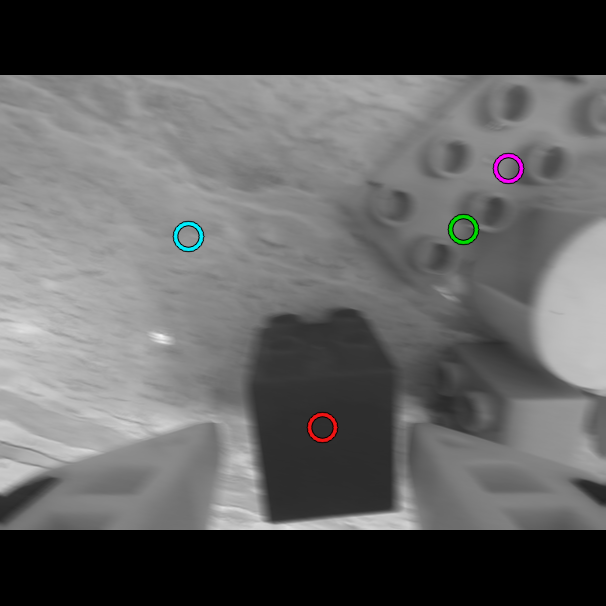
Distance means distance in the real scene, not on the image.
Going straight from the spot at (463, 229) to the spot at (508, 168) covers 0.017 m.
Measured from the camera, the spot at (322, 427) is 0.079 m away.
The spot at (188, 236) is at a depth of 0.097 m.
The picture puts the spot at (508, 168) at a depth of 0.086 m.
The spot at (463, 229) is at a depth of 0.090 m.
